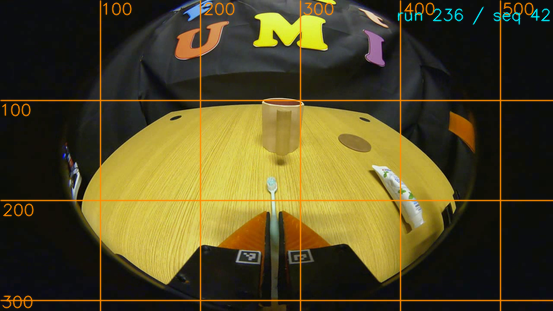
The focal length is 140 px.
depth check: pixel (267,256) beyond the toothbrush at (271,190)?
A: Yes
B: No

B

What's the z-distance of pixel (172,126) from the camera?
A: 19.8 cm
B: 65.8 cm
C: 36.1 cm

C

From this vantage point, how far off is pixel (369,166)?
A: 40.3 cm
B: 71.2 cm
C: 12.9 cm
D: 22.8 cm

D

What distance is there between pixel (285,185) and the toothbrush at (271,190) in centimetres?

2.4 cm

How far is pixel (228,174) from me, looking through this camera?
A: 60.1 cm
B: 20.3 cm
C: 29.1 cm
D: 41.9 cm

B

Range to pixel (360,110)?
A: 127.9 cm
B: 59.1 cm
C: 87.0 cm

B

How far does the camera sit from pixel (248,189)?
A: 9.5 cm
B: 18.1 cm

B

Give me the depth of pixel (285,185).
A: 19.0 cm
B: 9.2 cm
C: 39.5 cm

A

